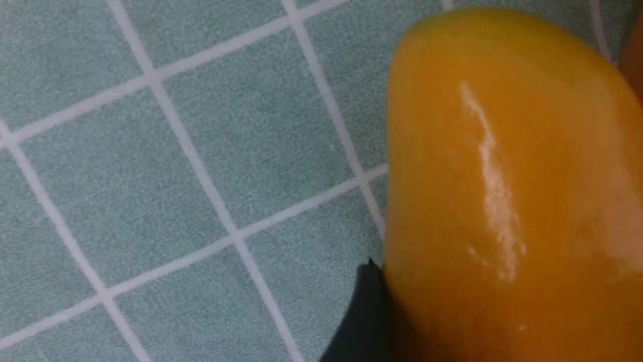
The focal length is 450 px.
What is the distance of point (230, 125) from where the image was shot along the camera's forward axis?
0.130 metres

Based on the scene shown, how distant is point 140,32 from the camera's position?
0.121 m

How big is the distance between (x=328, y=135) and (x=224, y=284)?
2.21 inches

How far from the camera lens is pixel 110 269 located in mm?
137

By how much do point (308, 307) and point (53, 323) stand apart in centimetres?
7.7

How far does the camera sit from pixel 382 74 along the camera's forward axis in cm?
13.2

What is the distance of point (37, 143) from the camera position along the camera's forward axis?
126 mm

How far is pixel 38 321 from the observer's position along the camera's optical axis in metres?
0.139

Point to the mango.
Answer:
[502,192]

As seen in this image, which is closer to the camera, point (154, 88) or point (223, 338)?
point (154, 88)

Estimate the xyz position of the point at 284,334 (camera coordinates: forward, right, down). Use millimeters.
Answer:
(147, -15, 47)

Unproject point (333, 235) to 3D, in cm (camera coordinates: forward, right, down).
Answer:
(14.1, 0.1, 1.4)

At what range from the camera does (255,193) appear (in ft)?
0.443

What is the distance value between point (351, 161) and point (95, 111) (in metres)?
0.072

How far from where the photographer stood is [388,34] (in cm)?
12.9

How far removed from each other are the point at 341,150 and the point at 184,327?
7.4 centimetres
